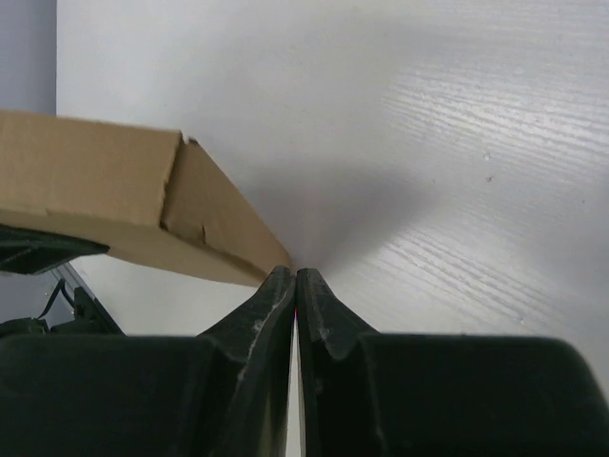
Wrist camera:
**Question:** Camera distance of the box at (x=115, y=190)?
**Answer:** 121 mm

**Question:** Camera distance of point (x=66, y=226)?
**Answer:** 162 mm

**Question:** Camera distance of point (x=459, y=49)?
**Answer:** 209 mm

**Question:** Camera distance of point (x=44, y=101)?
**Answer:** 664 mm

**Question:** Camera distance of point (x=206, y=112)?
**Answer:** 365 mm

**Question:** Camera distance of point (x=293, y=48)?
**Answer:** 285 mm

